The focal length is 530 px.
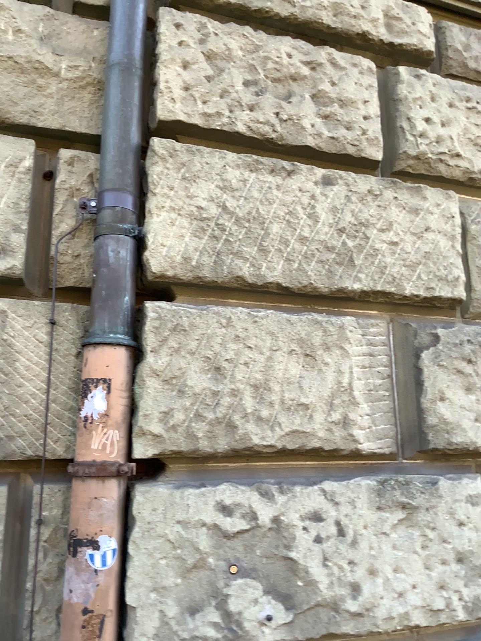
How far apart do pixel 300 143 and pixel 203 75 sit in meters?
0.39

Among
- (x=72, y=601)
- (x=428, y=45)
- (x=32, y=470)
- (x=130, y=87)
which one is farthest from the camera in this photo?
(x=428, y=45)

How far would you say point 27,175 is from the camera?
1631 mm

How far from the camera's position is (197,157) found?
1639mm

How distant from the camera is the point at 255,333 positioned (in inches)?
62.3

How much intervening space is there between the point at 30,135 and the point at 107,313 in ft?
2.18

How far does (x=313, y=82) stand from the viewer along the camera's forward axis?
1.88m

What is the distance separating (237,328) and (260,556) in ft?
2.09

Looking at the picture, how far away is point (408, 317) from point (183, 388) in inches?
35.2

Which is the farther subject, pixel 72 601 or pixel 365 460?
pixel 365 460

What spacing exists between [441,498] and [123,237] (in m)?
1.27

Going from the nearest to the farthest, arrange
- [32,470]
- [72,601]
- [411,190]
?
[72,601], [32,470], [411,190]

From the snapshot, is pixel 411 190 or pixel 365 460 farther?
pixel 411 190

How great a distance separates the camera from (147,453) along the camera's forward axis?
144 cm

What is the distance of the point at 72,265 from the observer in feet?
5.19

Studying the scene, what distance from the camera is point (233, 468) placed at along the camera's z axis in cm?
157

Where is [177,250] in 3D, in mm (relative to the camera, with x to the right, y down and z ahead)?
(-183, -187, 1571)

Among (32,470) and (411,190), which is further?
(411,190)

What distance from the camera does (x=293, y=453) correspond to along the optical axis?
5.30 ft

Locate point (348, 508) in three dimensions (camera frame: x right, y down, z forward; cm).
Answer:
(32, 58, 157)

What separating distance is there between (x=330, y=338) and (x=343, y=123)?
797mm

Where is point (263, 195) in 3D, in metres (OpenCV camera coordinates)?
(0.08, -0.38, 1.70)

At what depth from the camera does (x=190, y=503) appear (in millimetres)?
1411
